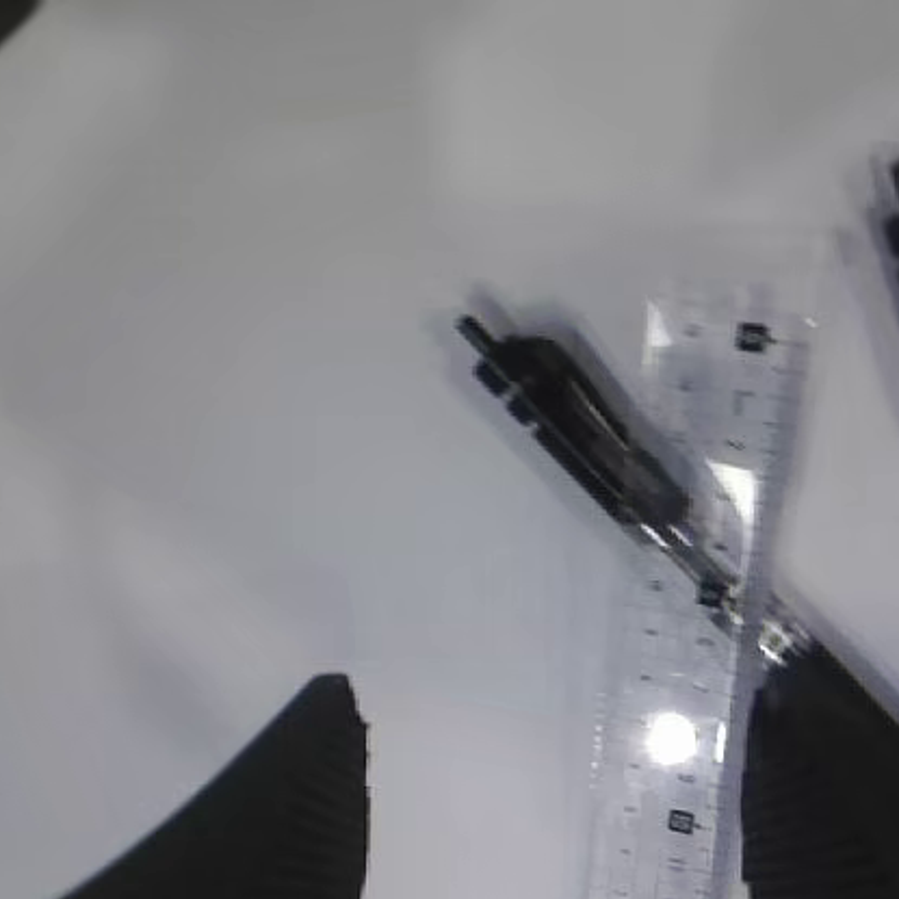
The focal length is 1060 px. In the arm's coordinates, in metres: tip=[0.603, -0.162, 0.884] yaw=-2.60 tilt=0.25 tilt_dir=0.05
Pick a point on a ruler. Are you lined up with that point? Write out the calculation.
Ruler: pixel (720, 388)
Going straight down, the gripper lands at: (641, 476)
Offset right in the image ≈ 0.014 m
Offset up in the image ≈ 0.018 m
Image right, in the arm's axes = (cos(yaw), sin(yaw)) = (cos(-2.60), sin(-2.60)) = (-0.857, -0.516)
Image up, in the arm's axes = (-sin(yaw), cos(yaw)) = (0.516, -0.857)
Move = offset right · image right + offset up · image up = 0.014 · (-0.857, -0.516) + 0.018 · (0.516, -0.857) = (-0.003, -0.023) m
Target = tip + move = (0.603, -0.162) + (-0.003, -0.023) = (0.600, -0.185) m
Distance to move = √((-0.003)² + (-0.023)²) = 0.023 m
Lined up (within 0.02 m)? 0.023 ≥ 0.02, so no
